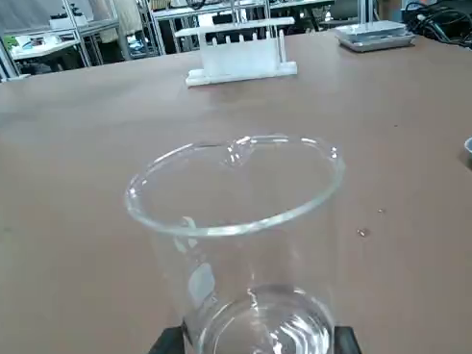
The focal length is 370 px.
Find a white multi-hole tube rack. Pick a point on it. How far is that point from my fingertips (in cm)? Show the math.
Where the fingertips would meet: pixel (261, 337), depth ~ 15.6 cm
White multi-hole tube rack: pixel (258, 58), depth ~ 71.9 cm
Ahead = object depth - fingertip depth = 71.9 - 15.6 = 56.3 cm
Right of the fingertips ~ -3.8 cm
Down from the fingertips ~ -34.2 cm
Straight-line distance = sqrt(ahead**2 + right**2 + down**2) = sqrt(56.3**2 + (-3.8)**2 + (-34.2)**2) = 66.0 cm
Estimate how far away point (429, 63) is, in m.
0.68
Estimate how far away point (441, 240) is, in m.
0.24
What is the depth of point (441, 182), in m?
0.30
